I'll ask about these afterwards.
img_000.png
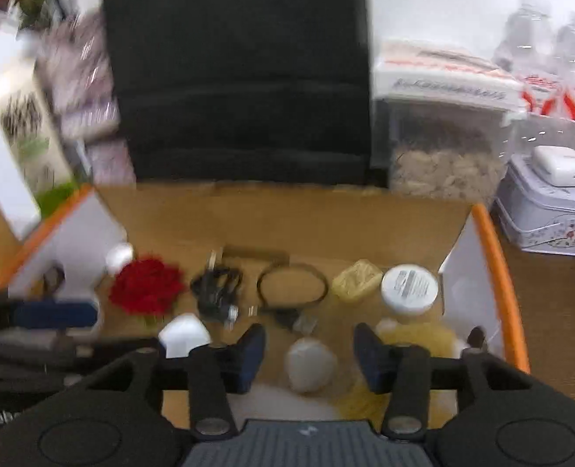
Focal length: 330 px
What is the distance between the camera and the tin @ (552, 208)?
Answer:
~206 mm
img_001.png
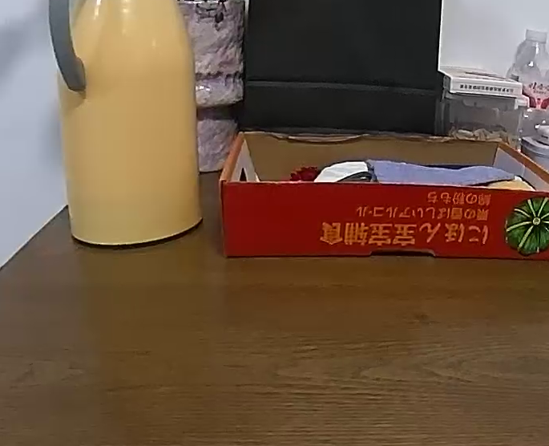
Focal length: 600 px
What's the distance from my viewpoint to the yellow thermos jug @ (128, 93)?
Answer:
~525 mm
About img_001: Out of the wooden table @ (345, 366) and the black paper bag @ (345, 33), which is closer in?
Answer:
The wooden table
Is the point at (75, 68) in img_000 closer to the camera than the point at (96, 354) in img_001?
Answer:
Yep
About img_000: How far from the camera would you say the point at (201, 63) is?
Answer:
~249 mm
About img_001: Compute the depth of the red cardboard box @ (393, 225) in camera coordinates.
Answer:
~520 mm
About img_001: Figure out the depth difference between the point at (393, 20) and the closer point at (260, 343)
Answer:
~337 mm
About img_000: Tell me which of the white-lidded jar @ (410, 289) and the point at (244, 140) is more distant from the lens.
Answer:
The point at (244, 140)
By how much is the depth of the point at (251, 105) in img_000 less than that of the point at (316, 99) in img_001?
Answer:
520 mm
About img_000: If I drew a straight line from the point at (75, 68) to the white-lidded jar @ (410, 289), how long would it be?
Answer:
~387 mm
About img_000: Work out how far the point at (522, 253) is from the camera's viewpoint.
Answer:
~235 mm
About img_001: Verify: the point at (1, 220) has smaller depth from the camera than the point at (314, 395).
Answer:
Nope
